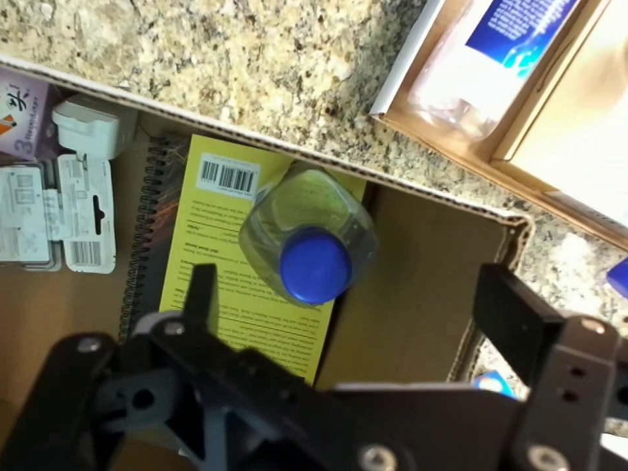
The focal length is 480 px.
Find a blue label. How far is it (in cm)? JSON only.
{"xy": [493, 65], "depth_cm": 31.9}
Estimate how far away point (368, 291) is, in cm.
31.5
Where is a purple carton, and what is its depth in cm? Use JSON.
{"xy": [6, 111], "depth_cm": 34.5}
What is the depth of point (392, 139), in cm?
40.2
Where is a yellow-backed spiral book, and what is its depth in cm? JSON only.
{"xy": [232, 275], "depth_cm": 38.5}
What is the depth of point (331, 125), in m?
0.402
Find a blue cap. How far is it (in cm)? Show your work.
Position in the image: (314, 264)
Opposite edges: (285, 242), (342, 292)
Size in the image = √((342 - 285)² + (292 - 242)²) = 76 px
Actual size ≈ 3.1 cm
Distance from the camera = focal length × actual size / size in the image = 480 × 3.1 / 76 = 19.6 cm
